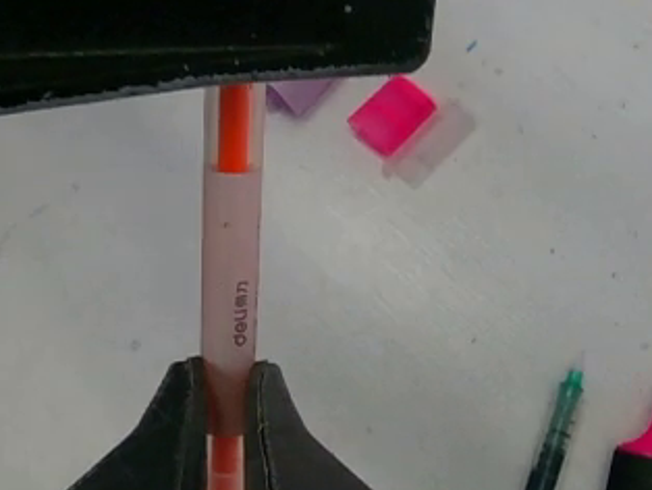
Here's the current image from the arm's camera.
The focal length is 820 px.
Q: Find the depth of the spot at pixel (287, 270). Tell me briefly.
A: 0.355 metres or so.
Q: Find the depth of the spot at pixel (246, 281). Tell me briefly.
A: 0.133 metres or so.
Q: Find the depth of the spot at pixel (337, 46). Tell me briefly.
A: 0.104 metres or so.
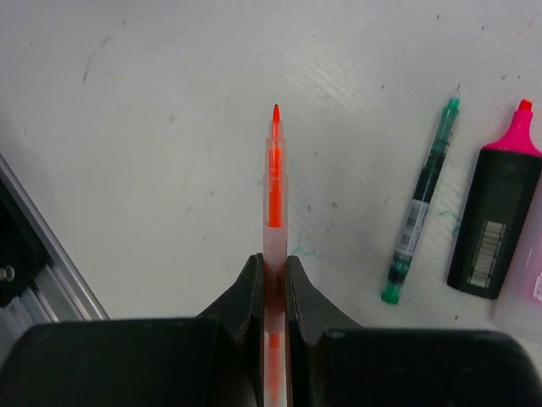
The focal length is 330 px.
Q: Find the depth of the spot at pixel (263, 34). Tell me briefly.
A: 0.219 metres or so.
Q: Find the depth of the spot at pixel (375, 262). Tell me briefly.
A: 0.192 metres or so.
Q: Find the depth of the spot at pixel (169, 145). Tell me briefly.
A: 0.243 metres or so.
